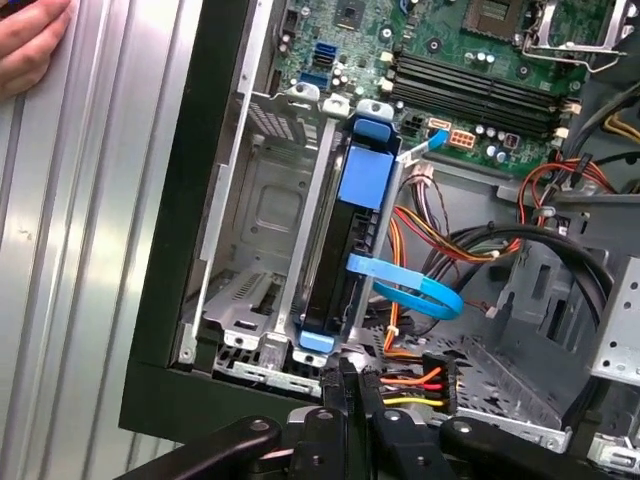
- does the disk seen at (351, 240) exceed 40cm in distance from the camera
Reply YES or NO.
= NO
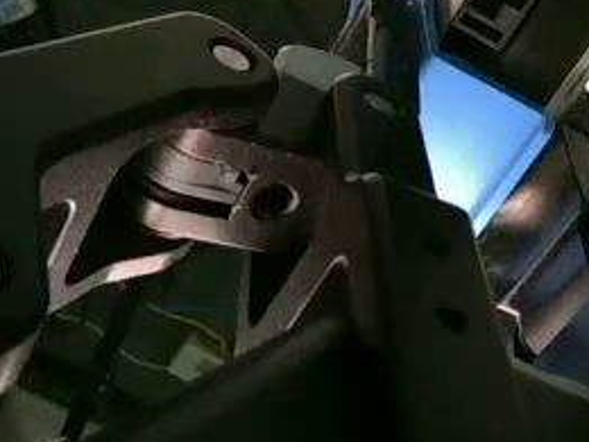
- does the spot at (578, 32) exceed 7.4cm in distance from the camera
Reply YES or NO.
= YES
